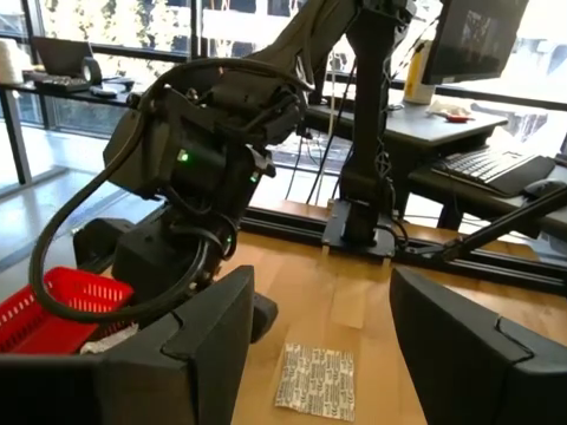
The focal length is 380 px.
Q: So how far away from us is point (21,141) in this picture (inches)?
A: The range from the camera to point (21,141) is 100.0 inches.
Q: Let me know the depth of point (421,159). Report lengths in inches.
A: Point (421,159) lies at roughly 36.0 inches from the camera.
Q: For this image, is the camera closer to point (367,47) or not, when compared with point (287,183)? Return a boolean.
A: True
